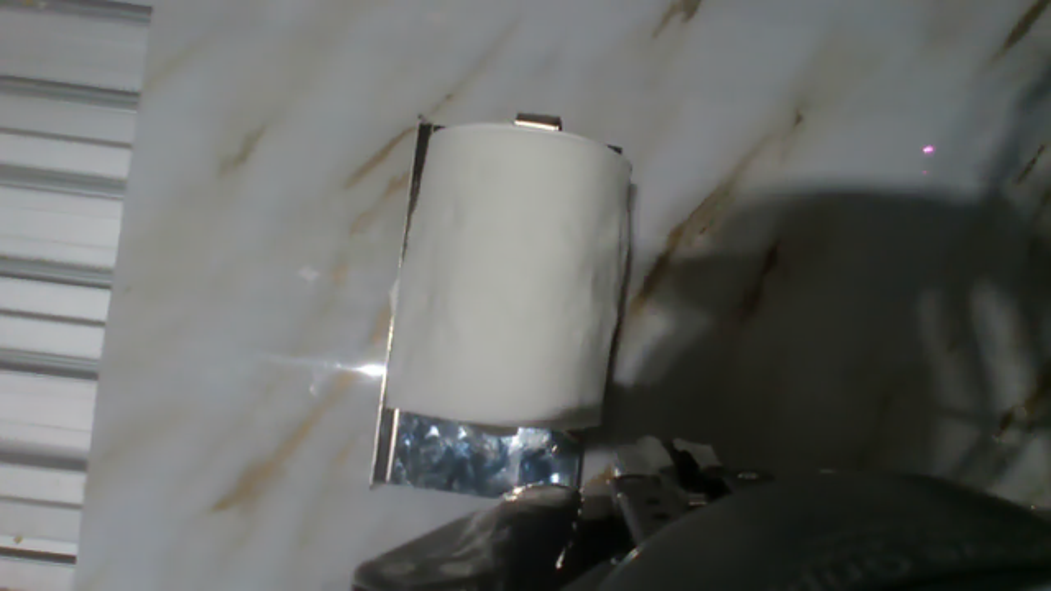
Confirm or deny: the roll is wider than 100 millimetres.
Answer: no
From where this photo was taken, how far away is the roll? No need to be exact.
Answer: 263 millimetres
